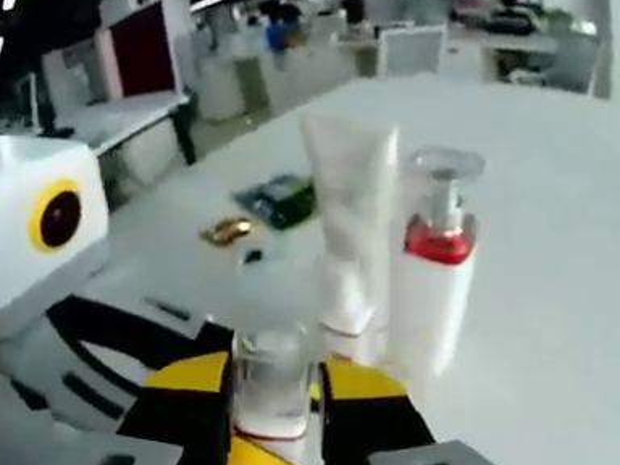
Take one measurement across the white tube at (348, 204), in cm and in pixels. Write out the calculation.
Real span ≈ 11.6 cm
Opposite edges: (348, 121), (348, 335)
Span in the image = 335 - 121 = 214 px
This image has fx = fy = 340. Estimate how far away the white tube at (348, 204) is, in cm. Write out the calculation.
Distance from the camera = focal length · real span / span in the image = 340 · 11.6 / 214 = 18.4 cm
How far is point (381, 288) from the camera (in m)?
0.209
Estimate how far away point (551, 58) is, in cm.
155.5
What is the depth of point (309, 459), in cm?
18.1
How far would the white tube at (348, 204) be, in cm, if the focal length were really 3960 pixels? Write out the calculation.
Distance from the camera = focal length · real span / span in the image = 3960 · 11.6 / 214 = 214.7 cm
